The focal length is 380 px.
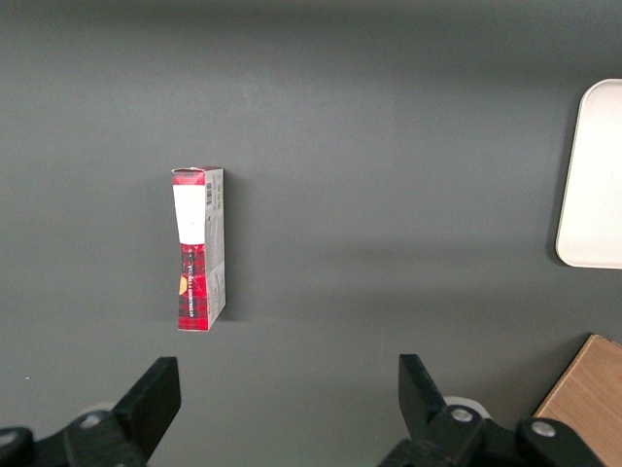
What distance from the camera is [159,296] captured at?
555 mm

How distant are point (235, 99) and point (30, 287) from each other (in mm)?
406

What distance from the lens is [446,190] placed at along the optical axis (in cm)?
52.6

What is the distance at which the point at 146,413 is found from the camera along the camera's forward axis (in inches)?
4.50

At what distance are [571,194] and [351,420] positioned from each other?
47.1cm

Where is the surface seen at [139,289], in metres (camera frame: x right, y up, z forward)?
(-0.256, -0.075, 0.552)

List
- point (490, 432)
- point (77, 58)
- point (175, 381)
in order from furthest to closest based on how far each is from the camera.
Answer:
point (77, 58)
point (175, 381)
point (490, 432)

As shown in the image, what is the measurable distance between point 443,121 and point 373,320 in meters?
0.30

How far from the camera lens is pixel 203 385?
1.921 feet

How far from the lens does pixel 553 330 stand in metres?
0.57

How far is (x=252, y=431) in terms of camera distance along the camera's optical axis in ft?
1.97

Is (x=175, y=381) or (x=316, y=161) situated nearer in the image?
(x=175, y=381)

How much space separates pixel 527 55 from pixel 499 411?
544 millimetres

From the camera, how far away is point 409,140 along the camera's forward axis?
51.1cm

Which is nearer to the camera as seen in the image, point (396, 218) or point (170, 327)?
point (396, 218)

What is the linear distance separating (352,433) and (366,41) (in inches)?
22.89

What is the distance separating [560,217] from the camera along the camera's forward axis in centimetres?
53.5

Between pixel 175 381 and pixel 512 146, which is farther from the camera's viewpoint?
pixel 512 146

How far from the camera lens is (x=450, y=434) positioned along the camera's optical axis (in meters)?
0.09

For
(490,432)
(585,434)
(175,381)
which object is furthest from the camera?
(585,434)

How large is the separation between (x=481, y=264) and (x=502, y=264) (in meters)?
0.03

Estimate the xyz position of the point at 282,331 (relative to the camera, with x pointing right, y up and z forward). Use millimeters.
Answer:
(-47, -139, 567)

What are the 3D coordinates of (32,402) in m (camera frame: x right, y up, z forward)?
(-0.441, -0.256, 0.588)
